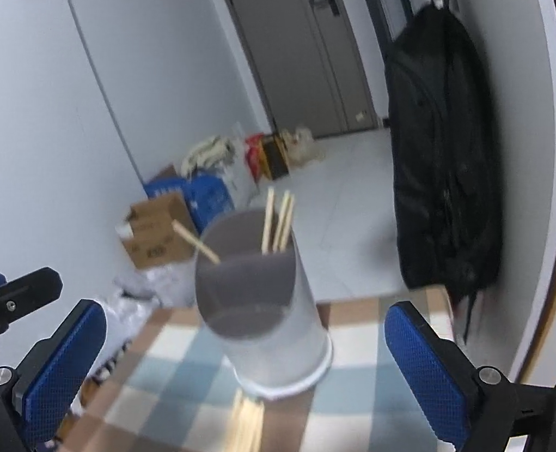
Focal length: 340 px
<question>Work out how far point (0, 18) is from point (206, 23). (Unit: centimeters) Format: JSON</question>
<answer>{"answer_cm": 157.2}</answer>
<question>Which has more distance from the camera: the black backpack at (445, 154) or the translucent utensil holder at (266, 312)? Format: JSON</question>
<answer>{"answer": "black backpack"}</answer>
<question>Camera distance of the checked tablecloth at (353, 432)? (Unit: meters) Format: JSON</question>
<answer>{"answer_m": 0.270}</answer>
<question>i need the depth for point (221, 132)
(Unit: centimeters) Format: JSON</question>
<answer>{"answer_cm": 213.0}</answer>
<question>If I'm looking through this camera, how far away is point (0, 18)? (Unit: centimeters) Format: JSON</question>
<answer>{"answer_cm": 73.0}</answer>
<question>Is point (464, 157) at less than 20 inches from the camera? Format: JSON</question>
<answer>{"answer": true}</answer>
